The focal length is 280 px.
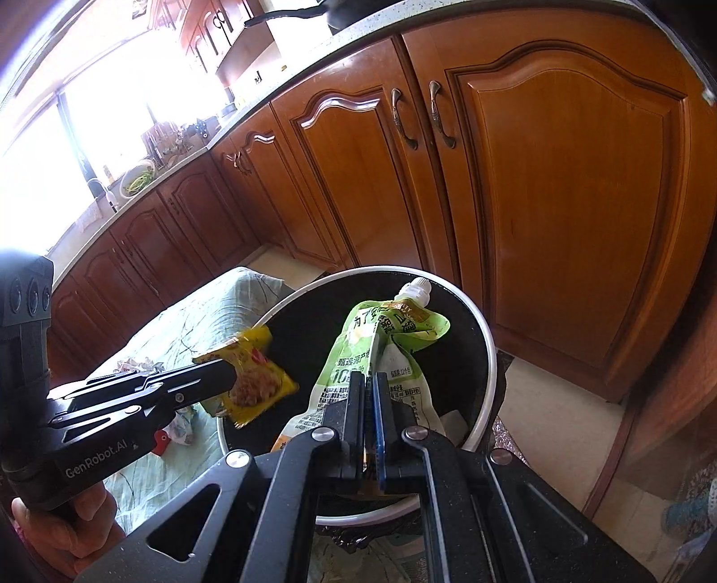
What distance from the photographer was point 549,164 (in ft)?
0.876

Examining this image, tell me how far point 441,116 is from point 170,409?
17.79 inches

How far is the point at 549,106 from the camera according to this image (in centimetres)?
20.8

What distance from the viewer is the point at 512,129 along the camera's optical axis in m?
0.270

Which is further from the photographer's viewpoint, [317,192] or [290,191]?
[290,191]

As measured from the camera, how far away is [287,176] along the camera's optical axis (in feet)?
2.584

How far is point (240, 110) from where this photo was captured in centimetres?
65.3

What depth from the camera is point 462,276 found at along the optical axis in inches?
21.86

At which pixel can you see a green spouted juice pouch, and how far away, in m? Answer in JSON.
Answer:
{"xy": [381, 340], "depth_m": 0.148}

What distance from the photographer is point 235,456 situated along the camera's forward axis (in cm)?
6.5

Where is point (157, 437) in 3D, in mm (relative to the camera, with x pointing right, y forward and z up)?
(-203, 192, -127)

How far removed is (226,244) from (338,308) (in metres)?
1.467

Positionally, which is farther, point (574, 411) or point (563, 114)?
point (574, 411)

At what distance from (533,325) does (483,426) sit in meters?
0.469

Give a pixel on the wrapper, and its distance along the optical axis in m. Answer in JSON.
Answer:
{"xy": [251, 381], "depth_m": 0.154}

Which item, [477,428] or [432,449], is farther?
[477,428]

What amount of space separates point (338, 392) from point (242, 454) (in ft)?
0.237

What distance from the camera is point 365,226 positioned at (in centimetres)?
69.2

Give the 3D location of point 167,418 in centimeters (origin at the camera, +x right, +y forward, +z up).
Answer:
(-9.1, 9.6, -5.1)

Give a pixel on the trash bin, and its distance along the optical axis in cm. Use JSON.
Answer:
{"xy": [488, 358], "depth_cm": 14.4}
